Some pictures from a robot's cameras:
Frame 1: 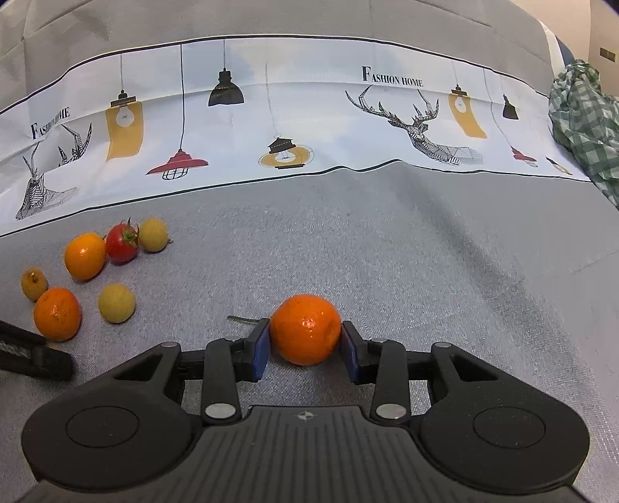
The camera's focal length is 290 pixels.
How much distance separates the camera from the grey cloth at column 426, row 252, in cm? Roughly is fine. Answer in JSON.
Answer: {"value_cm": 21}
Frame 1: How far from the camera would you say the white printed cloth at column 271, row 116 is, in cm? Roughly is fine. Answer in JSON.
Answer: {"value_cm": 40}
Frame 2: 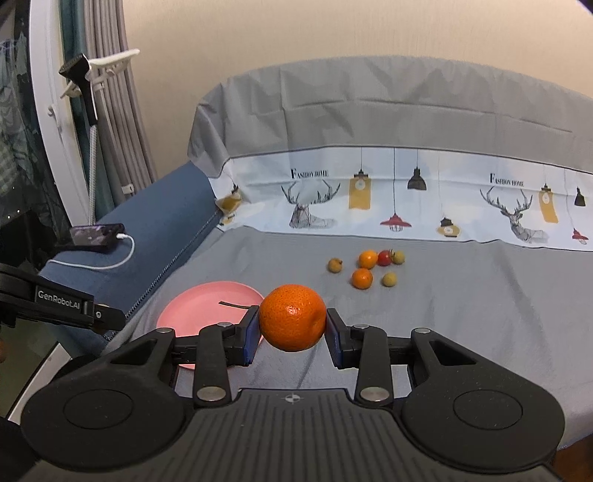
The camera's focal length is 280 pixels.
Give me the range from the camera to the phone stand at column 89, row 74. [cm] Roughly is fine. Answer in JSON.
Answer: {"value_cm": 55}
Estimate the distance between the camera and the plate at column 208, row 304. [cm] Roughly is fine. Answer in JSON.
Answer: {"value_cm": 49}
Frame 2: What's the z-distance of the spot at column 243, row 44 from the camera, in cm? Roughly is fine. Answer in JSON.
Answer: {"value_cm": 76}
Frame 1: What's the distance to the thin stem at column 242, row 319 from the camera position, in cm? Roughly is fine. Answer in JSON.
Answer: {"value_cm": 17}
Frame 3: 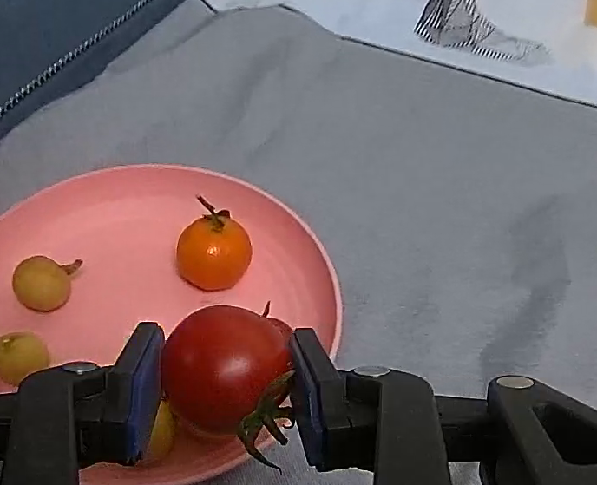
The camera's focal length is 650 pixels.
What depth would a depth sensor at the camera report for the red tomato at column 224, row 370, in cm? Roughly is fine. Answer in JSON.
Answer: {"value_cm": 13}
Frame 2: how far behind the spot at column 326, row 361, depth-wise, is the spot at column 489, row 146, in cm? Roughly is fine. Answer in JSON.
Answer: {"value_cm": 25}
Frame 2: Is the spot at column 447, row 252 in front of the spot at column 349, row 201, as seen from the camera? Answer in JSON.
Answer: {"value": true}
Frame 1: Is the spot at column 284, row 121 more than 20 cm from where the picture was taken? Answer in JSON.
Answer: {"value": true}
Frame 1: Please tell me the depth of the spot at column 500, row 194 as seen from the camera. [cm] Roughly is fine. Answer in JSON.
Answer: {"value_cm": 30}
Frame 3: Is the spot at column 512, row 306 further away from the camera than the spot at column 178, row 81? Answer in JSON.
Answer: {"value": false}
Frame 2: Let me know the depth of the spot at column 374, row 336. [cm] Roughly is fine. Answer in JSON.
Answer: {"value_cm": 9}
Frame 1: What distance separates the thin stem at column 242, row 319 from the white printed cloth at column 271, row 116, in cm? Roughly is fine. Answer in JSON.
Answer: {"value_cm": 34}
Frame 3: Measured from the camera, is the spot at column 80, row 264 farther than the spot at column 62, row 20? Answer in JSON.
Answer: {"value": false}
